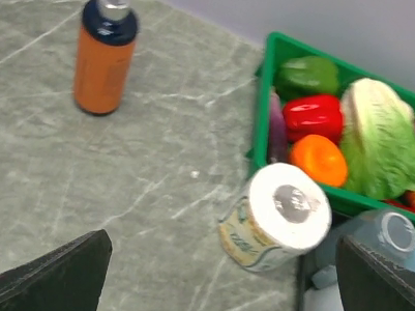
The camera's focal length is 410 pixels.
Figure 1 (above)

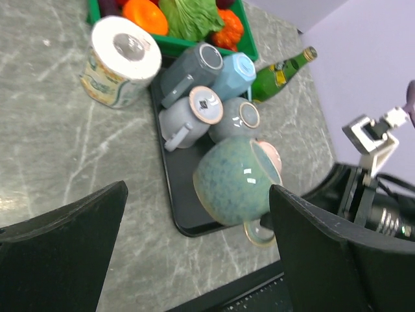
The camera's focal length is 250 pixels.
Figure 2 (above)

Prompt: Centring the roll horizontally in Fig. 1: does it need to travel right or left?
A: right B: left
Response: B

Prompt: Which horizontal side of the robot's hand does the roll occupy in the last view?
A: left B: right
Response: A

